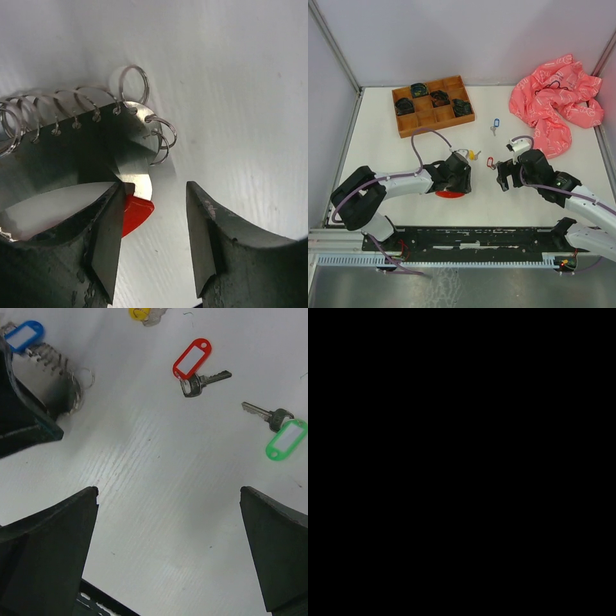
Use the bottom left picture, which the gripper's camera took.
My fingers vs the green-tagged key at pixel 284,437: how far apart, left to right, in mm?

Right: 110 mm.

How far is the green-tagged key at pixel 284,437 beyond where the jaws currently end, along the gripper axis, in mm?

About 88 mm.

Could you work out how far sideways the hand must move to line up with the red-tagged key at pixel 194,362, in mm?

Right: 25 mm.

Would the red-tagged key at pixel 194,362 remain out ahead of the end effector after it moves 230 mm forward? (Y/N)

N.

